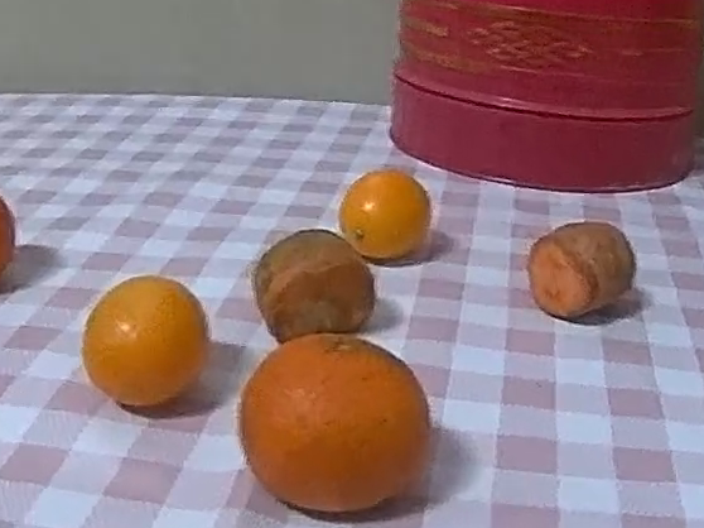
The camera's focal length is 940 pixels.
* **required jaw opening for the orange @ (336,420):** 4 cm
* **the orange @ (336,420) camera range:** 19 cm
